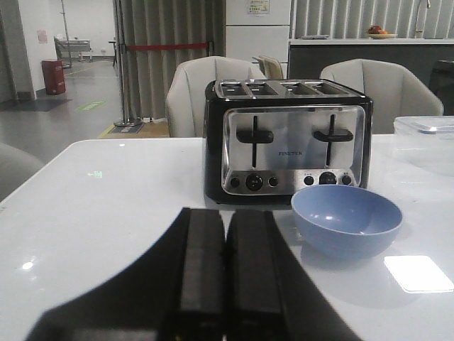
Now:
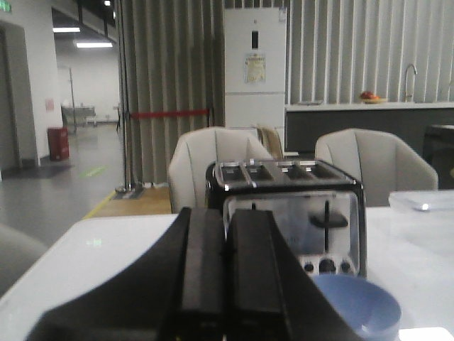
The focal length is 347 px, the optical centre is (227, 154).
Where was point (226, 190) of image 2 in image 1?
[227, 100]
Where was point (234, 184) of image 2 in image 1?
[235, 97]
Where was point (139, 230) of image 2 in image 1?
[138, 151]
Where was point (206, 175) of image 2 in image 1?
[206, 93]
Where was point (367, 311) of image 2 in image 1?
[365, 220]
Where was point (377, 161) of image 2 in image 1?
[382, 92]
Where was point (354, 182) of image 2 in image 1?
[363, 96]
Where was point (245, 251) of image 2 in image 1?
on the gripper
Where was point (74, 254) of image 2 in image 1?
[72, 170]
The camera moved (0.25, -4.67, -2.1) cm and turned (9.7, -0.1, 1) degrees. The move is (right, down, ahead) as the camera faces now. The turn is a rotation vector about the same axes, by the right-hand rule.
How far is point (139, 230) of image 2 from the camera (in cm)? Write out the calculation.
Same point in image 1: (138, 151)
Lens distortion: small
Without the rotation = (138, 151) rotated by (-9.7, 0.1, -1) degrees = (138, 212)
Shift in y = 212 - 230 = -18 px
Pixels from centre = 212 - 154 = 58 px
Depth = (focal length * move down - pixels from centre * move ahead) / shift = (347 * (-4.67) - 58 * (-2.1)) / (-18) = (-1620.49 - (-121.8)) / (-18) = -1498.69 / (-18) = 83.3 cm
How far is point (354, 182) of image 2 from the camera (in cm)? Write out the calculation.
Same point in image 1: (363, 96)
Lens distortion: small
Without the rotation = (363, 96) rotated by (-9.7, 0.1, -1) degrees = (361, 153)
Shift in y = 153 - 182 = -29 px
Pixels from centre = 153 - 154 = -1 px
Depth = (focal length * move down - pixels from centre * move ahead) / shift = (347 * (-4.67) - (-1) * (-2.1)) / (-29) = (-1620.49 - 2.1) / (-29) = -1622.59 / (-29) = 56.0 cm
